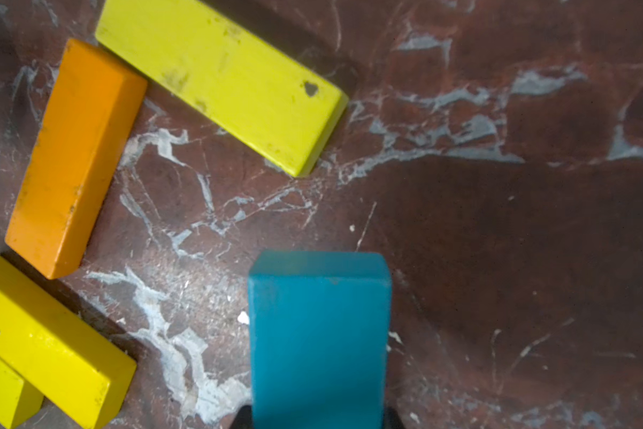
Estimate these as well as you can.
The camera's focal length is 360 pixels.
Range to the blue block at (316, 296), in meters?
approx. 0.073 meters
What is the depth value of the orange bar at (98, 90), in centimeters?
approx. 13.2 centimeters
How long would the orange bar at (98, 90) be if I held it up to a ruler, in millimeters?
approx. 88 millimeters
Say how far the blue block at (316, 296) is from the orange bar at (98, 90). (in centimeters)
approx. 11.4 centimeters
